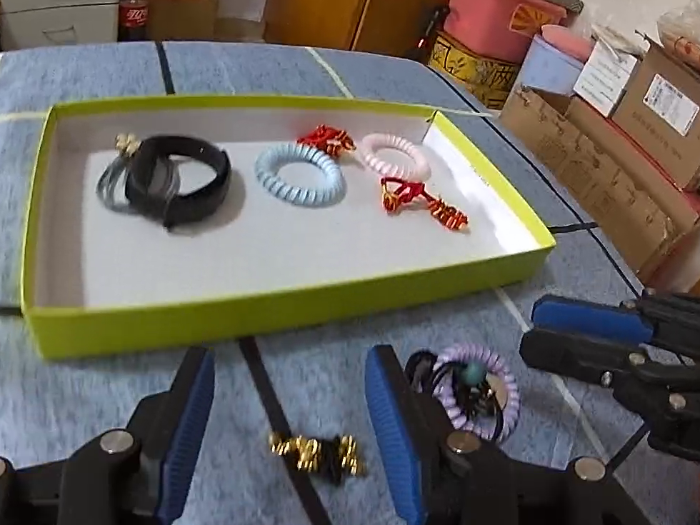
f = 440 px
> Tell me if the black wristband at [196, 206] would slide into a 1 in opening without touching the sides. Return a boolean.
false
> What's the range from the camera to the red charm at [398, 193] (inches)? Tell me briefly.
About 10.5 in.
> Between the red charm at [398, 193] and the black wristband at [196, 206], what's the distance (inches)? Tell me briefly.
Approximately 5.0 in.
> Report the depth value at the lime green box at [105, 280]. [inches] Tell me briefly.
7.3 in.
